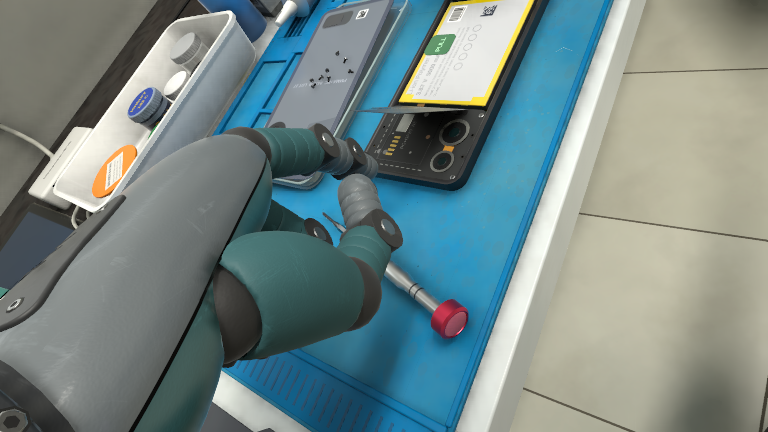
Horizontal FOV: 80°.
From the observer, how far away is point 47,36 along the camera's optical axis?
0.608 metres

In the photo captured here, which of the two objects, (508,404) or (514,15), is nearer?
(508,404)

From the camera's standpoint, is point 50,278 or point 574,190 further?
point 574,190

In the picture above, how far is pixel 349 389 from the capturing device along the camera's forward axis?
220 millimetres

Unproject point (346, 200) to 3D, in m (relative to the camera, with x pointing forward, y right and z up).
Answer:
(0.173, -0.014, 0.006)

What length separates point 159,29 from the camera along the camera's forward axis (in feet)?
2.077

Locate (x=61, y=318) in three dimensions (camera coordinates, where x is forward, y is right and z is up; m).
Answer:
(0.073, -0.051, -0.016)

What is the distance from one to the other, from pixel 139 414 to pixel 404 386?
0.154 metres

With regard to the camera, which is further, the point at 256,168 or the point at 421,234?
the point at 421,234

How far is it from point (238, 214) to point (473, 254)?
0.458 ft

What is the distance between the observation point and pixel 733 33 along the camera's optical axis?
1022mm

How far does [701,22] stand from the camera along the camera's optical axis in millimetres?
1074

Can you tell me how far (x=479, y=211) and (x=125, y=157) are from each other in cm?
32.2

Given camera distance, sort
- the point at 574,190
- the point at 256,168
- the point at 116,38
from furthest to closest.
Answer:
the point at 116,38
the point at 574,190
the point at 256,168

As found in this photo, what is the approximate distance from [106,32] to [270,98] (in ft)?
1.440

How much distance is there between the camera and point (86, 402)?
2.57 inches

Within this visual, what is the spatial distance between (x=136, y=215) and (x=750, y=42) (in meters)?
1.287

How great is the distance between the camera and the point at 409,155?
0.869 ft

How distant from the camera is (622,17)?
24.9 centimetres

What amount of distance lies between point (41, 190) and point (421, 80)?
429 millimetres

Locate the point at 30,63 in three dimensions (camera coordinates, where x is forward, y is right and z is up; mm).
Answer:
(598, -460, 198)

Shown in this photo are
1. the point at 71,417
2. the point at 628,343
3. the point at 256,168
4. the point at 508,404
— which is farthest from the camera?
the point at 628,343

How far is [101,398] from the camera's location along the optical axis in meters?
0.066
